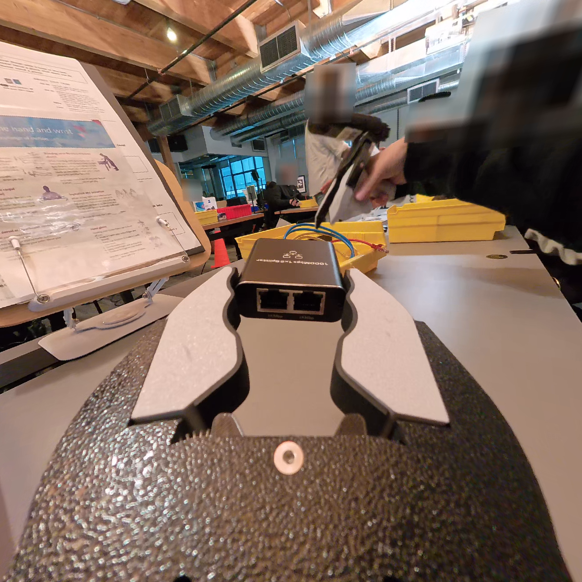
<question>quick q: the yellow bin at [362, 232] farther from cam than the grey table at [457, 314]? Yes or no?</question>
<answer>Yes.</answer>
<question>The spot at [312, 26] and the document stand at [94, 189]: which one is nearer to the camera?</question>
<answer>The document stand at [94, 189], it seems.</answer>
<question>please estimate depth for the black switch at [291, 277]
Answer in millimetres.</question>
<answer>The depth is 115mm.</answer>
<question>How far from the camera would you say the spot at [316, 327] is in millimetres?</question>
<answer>It's roughly 357mm from the lens.</answer>
